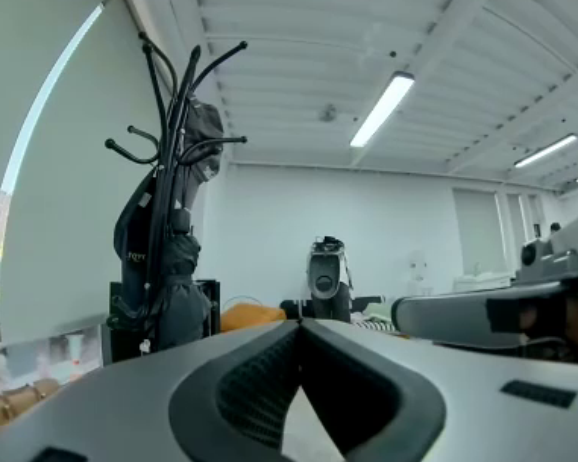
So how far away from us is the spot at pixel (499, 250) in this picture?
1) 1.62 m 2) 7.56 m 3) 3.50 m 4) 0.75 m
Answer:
3)
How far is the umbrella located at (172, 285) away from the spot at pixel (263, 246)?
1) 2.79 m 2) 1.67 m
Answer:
1)
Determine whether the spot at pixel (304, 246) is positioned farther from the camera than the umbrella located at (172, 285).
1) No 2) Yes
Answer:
2)
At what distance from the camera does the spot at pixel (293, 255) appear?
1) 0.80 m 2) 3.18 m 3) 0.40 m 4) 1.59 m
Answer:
2)
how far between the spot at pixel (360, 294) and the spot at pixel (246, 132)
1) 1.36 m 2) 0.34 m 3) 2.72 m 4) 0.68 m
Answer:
3)
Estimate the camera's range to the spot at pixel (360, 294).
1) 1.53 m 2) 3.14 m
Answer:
2)
